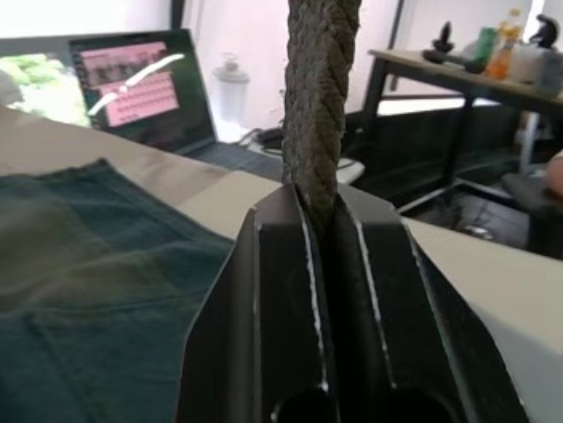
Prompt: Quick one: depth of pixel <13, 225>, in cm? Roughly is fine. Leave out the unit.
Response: 41

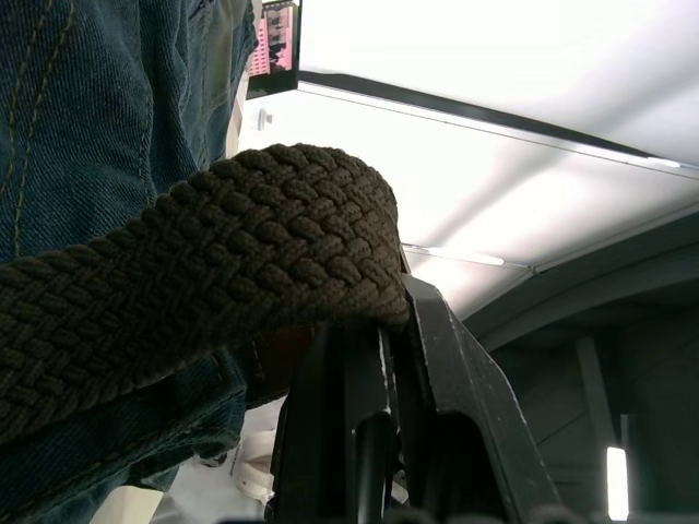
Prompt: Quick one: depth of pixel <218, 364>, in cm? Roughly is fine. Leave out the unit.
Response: 11

